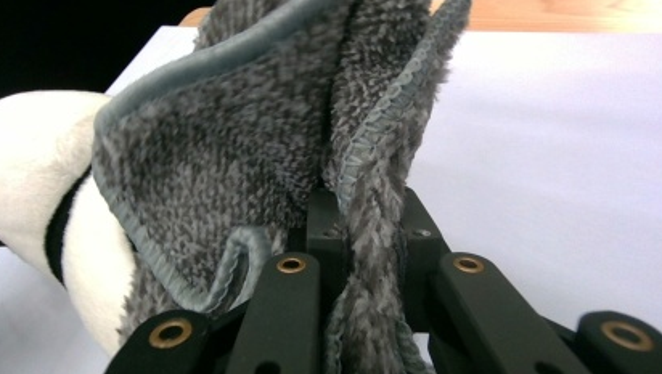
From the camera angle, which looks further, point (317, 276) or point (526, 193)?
point (526, 193)

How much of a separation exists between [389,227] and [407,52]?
4.5 centimetres

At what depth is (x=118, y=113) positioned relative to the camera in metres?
0.09

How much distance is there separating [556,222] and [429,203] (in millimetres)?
71

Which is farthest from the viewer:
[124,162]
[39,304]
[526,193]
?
[39,304]

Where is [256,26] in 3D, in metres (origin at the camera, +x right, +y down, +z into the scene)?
(-0.018, -0.038, 0.082)

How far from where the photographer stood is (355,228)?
81mm

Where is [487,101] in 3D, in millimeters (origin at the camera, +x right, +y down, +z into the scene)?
(112, -61, 250)

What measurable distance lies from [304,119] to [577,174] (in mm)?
185

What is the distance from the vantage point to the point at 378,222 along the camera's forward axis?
8.0 centimetres

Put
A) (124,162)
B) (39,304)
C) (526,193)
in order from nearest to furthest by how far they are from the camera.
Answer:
(124,162) → (526,193) → (39,304)

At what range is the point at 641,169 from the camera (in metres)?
0.19

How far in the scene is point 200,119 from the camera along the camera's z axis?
0.297 ft

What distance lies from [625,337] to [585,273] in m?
0.15

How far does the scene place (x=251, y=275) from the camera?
3.69 inches

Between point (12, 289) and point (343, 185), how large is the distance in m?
0.46

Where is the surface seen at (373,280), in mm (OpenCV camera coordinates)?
(9, 20, 76)

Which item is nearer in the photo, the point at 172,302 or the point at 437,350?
the point at 437,350

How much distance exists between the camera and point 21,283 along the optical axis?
36.8 cm

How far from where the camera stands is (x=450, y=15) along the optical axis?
0.09 meters

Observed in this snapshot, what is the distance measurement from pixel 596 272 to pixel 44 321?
17.22 inches

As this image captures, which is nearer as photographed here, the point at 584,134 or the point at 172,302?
the point at 172,302

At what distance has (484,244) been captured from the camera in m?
0.20
